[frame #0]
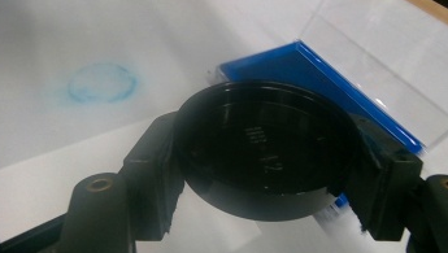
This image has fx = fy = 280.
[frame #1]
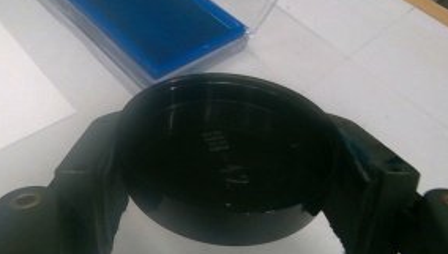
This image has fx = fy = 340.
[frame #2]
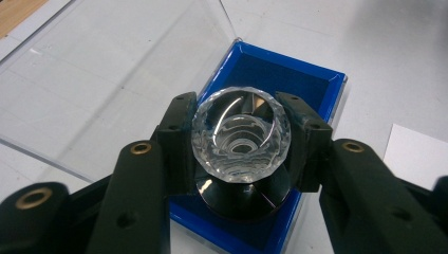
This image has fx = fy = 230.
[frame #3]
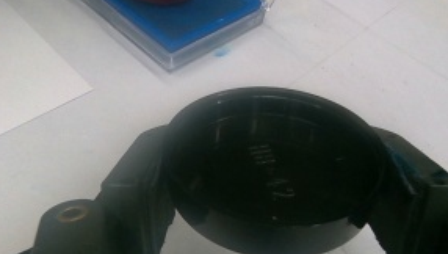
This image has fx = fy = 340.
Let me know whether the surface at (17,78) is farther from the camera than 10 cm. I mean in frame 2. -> yes
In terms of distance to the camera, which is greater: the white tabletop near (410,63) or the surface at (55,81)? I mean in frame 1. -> the white tabletop near (410,63)
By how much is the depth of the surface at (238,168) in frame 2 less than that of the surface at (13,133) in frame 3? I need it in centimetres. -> 7.2 cm
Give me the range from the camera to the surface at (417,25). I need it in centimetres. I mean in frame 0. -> 32.4 cm
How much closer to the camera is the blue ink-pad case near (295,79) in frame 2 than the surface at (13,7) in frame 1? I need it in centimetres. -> 5.0 cm
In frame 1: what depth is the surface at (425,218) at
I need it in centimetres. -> 6.6 cm
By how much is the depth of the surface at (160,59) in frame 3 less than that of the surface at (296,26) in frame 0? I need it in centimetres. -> 9.8 cm
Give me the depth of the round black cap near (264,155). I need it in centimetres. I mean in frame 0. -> 8.2 cm
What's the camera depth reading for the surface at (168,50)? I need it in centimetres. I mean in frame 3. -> 18.9 cm
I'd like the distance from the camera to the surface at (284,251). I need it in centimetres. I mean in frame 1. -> 16.0 cm
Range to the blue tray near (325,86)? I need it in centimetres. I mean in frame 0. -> 21.4 cm
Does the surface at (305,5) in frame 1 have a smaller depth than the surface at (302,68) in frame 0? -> no
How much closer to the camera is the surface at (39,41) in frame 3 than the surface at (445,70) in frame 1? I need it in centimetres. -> 10.4 cm
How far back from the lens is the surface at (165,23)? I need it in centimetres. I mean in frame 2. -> 21.7 cm
